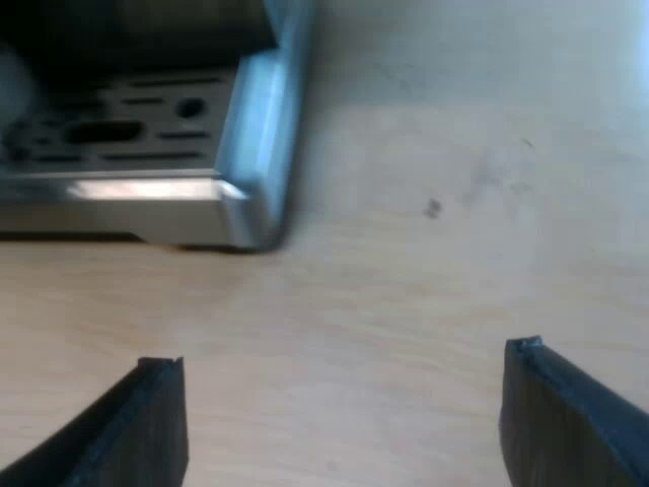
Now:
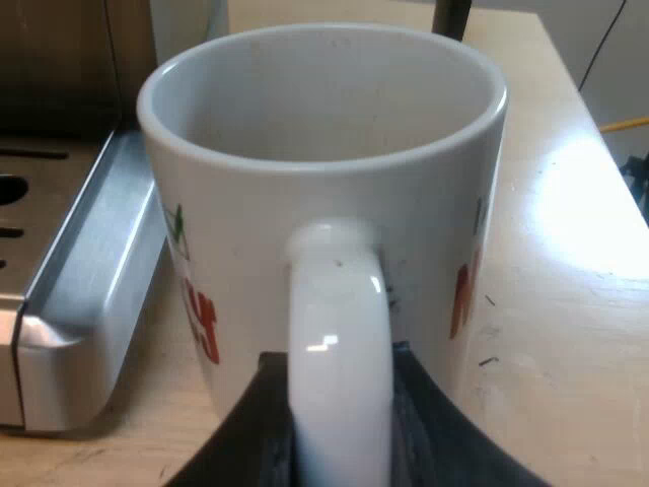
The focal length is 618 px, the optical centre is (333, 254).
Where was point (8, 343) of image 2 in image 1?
[212, 199]
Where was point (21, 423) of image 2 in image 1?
[227, 244]
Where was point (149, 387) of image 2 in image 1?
[297, 219]
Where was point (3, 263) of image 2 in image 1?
[197, 153]
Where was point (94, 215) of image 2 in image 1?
[245, 115]
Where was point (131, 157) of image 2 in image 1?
[261, 69]
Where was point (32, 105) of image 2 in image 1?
[193, 43]
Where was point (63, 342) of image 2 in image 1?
[242, 195]
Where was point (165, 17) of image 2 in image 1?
out of view
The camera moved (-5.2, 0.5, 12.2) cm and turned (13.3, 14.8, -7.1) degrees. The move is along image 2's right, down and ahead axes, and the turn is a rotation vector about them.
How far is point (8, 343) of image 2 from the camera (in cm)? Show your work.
In image 1: (212, 199)
Lens distortion: small
Corrected for the turn = (212, 199) rotated by (-13.3, -14.8, 7.1) degrees = (32, 319)
Disparity in x = 32 - 8 = 24 px
Pixels from centre = 32 - 333 = -301 px
Depth = (focal length * move right - pixels from centre * move ahead) / disparity = (618 * (-5.2) - (-301) * 12.2) / 24 = (-3213.6 - (-3672.2)) / 24 = 458.6 / 24 = 19.1 cm
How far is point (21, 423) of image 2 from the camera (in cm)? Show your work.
In image 1: (227, 244)
Lens distortion: small
Corrected for the turn = (227, 244) rotated by (-13.3, -14.8, 7.1) degrees = (39, 370)
Disparity in y = 370 - 423 = -53 px
Pixels from centre = 370 - 254 = 116 px
Depth = (focal length * move down - pixels from centre * move ahead) / disparity = (618 * 0.5 - 116 * 12.2) / (-53) = (309 - 1415.2) / (-53) = -1106.2 / (-53) = 20.9 cm
